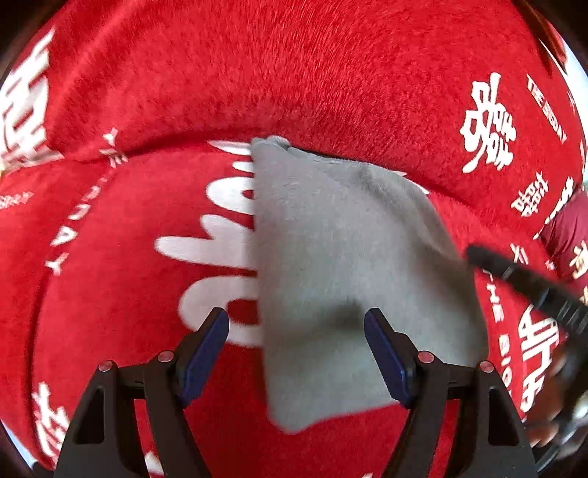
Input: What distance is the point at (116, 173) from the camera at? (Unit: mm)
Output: 242 mm
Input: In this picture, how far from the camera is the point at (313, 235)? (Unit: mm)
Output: 171 mm
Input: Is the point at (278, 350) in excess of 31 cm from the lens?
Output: No
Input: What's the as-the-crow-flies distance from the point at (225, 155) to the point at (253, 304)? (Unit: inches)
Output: 8.6 in
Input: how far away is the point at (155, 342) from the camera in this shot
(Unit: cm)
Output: 14.2 cm
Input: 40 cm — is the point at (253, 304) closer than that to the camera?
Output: Yes
